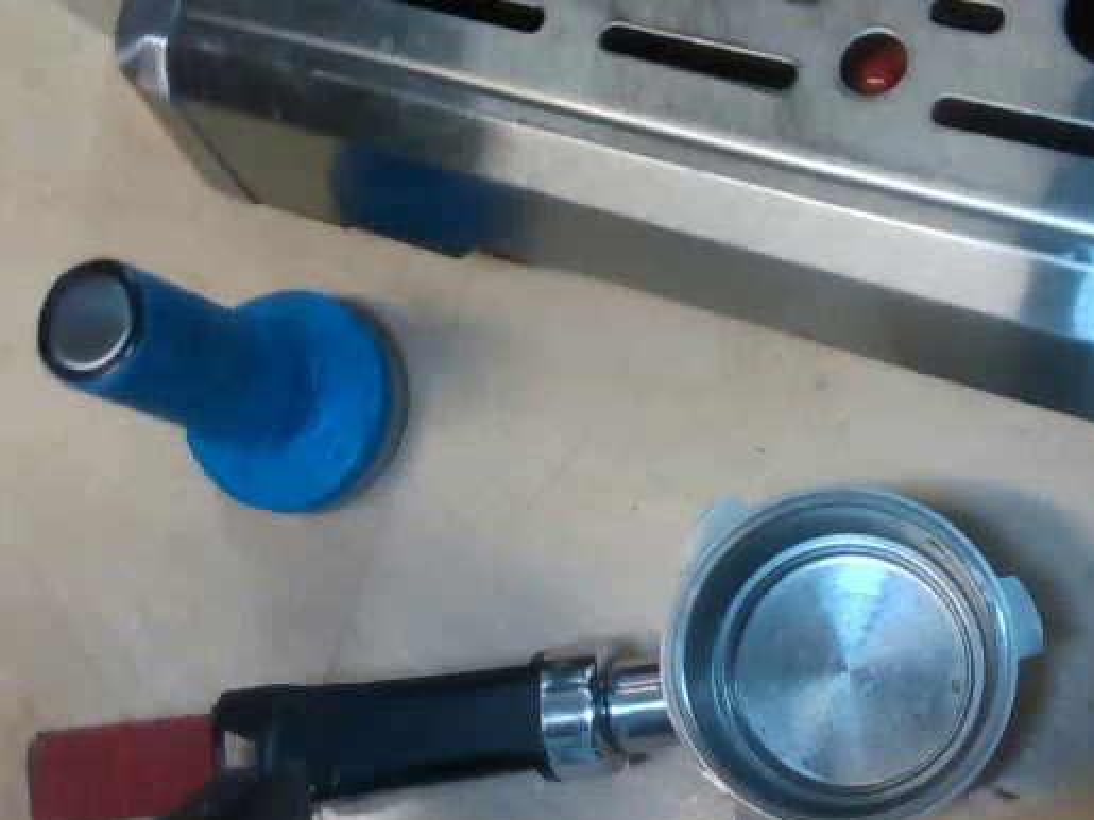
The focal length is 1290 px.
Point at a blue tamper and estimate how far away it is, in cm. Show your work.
Location: (277, 402)
Endpoints: (42, 362), (406, 419)
Apparent size = sqrt((406 - 42)^2 + (419 - 362)^2) = 368 px
True size ≈ 7.5 cm
Depth = focal length * true size / apparent size = 1290 * 7.5 / 368 = 26.3 cm
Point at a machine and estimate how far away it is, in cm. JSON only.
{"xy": [850, 213], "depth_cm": 21.2}
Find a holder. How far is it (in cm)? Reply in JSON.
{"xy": [850, 670], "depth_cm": 23.4}
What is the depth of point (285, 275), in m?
0.31
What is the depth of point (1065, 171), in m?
0.20
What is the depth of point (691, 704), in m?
0.22
